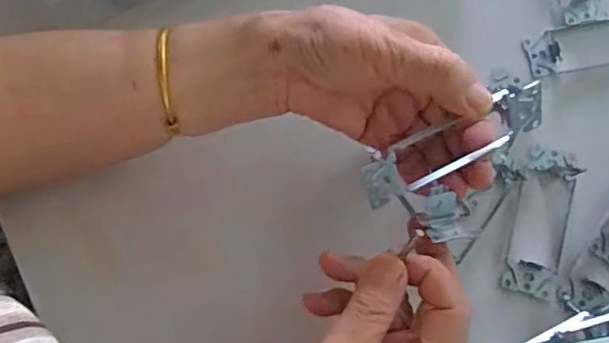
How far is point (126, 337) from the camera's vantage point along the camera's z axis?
364 mm

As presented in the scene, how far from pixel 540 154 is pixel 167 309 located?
277mm

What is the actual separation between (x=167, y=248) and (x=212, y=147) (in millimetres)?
74

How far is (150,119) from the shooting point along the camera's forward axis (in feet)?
1.147

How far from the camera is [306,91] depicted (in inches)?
12.88

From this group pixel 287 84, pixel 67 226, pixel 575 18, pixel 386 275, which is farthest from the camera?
pixel 575 18

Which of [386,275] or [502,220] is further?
[502,220]

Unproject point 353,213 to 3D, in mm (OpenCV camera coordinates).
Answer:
(33, 28, 390)

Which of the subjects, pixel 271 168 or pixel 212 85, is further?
pixel 271 168

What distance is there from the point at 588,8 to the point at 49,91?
381 millimetres

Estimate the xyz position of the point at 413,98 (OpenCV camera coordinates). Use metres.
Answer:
(0.066, -0.044, 0.346)

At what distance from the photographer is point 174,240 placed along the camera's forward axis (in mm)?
381

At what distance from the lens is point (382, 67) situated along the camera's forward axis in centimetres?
29.5

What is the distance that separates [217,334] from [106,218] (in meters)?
0.104

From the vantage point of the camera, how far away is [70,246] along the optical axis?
362mm

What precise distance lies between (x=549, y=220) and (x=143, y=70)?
0.285 metres

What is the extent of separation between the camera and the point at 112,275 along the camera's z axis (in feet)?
1.212

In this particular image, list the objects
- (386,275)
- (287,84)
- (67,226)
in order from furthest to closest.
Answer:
(67,226) > (287,84) > (386,275)

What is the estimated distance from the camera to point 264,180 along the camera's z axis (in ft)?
1.282

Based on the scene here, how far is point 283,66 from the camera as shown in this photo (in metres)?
0.321

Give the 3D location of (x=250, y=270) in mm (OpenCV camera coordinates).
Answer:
(-37, 66, 387)

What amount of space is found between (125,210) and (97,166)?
3.3cm

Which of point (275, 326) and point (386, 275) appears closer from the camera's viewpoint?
point (386, 275)
